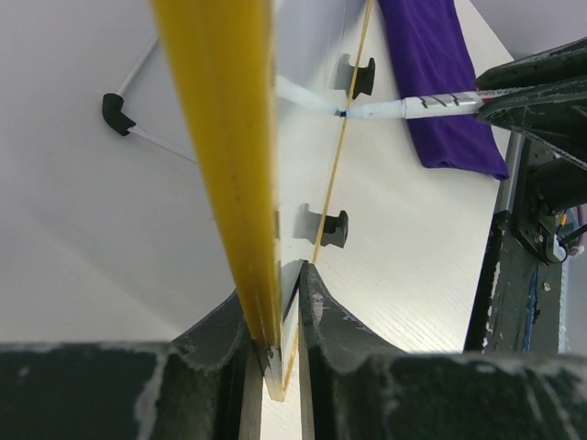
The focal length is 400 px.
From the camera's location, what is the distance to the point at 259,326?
0.09 metres

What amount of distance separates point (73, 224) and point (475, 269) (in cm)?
34.9

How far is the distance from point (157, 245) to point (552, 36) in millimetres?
719

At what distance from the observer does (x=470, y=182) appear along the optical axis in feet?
1.41

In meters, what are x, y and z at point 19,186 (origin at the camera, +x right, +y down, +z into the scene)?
(-0.136, -0.017, 0.193)

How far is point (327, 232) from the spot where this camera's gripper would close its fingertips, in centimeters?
12.3

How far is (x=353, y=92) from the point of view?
360 mm

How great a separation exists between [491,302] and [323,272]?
8.02 inches

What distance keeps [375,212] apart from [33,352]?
31.2cm

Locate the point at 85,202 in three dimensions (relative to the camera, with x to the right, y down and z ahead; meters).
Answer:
(-0.111, -0.009, 0.208)

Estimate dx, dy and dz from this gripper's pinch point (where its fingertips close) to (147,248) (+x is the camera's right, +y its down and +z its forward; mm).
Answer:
(-76, -3, 69)

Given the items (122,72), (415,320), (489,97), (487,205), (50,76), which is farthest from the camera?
(487,205)

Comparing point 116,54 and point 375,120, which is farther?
point 375,120

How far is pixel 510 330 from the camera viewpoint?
1.271ft

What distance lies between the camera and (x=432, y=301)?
0.34m

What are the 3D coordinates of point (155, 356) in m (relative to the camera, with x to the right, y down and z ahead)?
(-0.012, 0.012, 0.033)

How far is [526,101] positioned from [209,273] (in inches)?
7.27

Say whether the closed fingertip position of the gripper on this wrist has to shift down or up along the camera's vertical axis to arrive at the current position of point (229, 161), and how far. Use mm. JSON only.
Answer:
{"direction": "up", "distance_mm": 27}

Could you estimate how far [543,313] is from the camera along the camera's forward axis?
16.81 inches

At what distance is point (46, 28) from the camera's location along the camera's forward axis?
0.733ft

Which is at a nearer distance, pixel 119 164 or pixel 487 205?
pixel 119 164

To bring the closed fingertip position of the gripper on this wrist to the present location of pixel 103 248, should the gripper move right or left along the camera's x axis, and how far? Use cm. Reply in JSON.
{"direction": "left", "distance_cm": 9.5}

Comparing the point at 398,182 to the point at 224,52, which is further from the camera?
the point at 398,182

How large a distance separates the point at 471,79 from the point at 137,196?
43.0 cm

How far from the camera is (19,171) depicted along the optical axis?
0.639 ft

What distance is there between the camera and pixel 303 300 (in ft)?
0.34

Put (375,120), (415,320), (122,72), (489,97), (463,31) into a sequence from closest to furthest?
(489,97) → (122,72) → (415,320) → (375,120) → (463,31)
